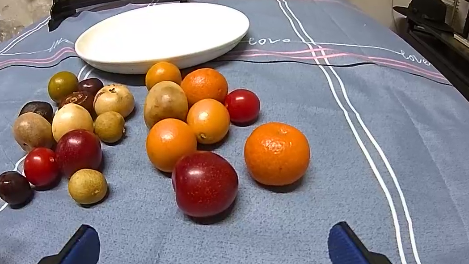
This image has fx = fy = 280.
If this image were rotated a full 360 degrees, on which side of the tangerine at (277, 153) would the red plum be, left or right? left
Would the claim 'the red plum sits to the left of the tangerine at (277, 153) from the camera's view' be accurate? yes
